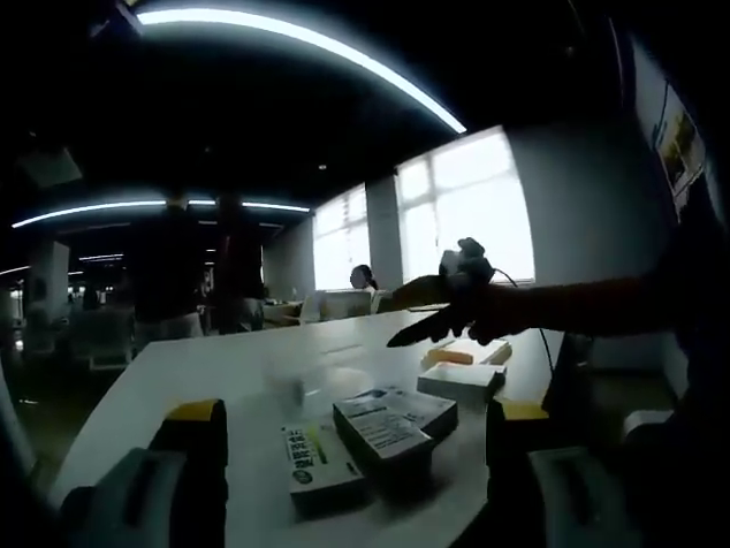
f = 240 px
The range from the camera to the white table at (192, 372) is 0.47 m.
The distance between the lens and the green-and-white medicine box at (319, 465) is 0.16 m.
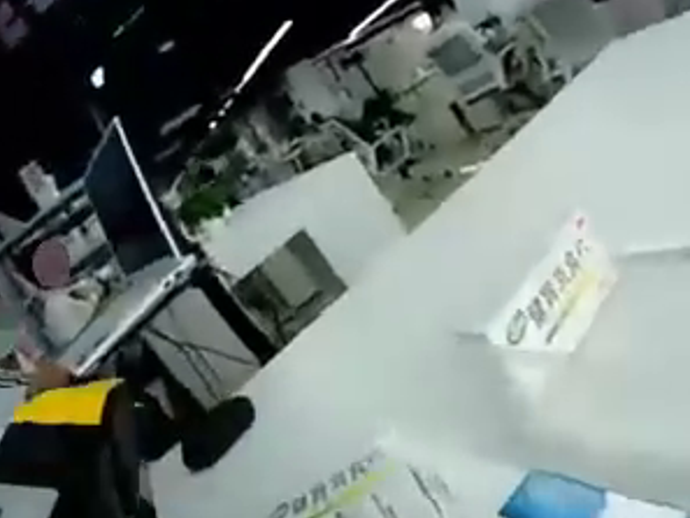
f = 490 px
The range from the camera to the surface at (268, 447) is 0.44 m.
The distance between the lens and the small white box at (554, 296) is 0.28 m.
